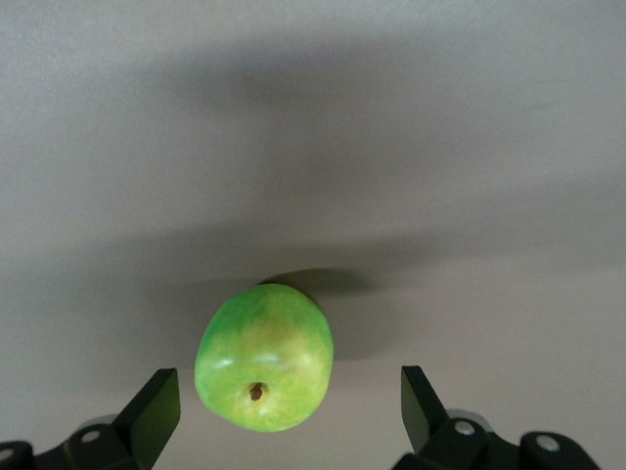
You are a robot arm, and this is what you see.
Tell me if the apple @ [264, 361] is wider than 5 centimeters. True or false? true
